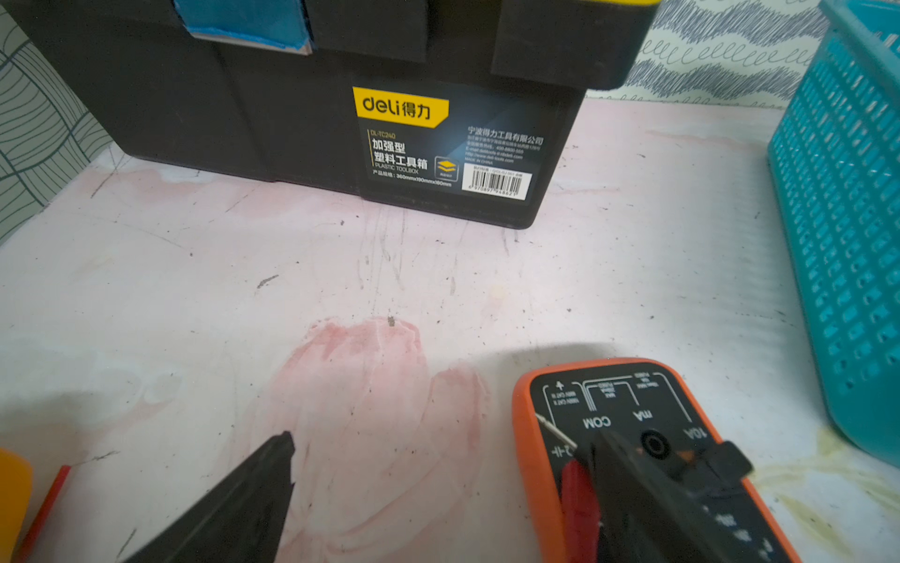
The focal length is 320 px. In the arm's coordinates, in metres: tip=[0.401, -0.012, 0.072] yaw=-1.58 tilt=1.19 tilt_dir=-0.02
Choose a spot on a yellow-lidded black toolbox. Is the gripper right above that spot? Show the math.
Yellow-lidded black toolbox: at (292, 97)
Where the gripper would land: (441, 488)
Offset right in the picture ≈ -0.088 m
Offset up in the picture ≈ 0.168 m
Picture right, in the arm's axes = (cos(yaw), sin(yaw)) = (cos(-1.58), sin(-1.58)) = (-0.009, -1.000)
Picture up, in the arm's axes = (-sin(yaw), cos(yaw)) = (1.000, -0.009)
Move = offset right · picture right + offset up · picture up = -0.088 · (-0.009, -1.000) + 0.168 · (1.000, -0.009) = (0.169, 0.086) m
Goal = tip + move = (0.401, -0.012) + (0.169, 0.086) = (0.570, 0.074) m
Distance to move = √(0.169² + 0.086²) = 0.190 m
Lined up (within 0.02 m)? 0.190 ≥ 0.02, so no
